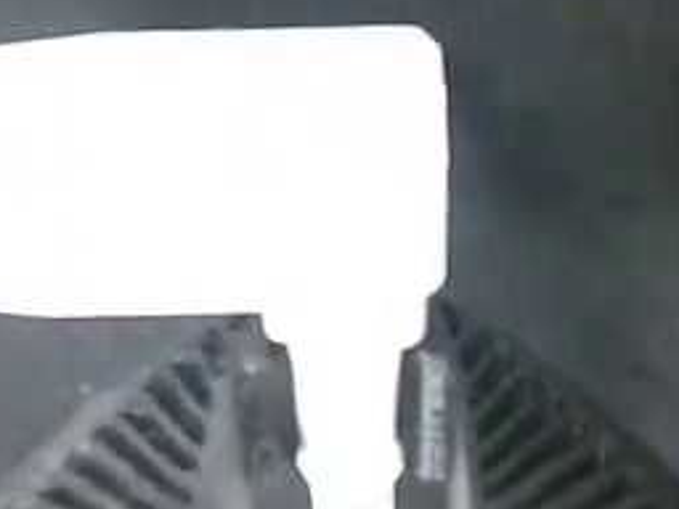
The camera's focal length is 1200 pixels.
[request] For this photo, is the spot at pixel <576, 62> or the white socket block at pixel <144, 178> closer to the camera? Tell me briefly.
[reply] The white socket block at pixel <144, 178>.
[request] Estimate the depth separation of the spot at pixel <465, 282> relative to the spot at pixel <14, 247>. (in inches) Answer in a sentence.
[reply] Depth difference is 1.6in.
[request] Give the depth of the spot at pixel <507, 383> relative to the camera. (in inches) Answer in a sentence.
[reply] It's roughly 4.5in from the lens.
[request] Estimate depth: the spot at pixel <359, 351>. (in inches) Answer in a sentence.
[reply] I'd say 4.8in.
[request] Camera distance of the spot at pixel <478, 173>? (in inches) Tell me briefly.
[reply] About 5.7in from the camera.
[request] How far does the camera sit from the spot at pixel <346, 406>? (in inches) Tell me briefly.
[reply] Depth: 4.9in.
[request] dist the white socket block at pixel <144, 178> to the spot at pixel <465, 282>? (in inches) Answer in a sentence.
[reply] The distance is about 2.2in.
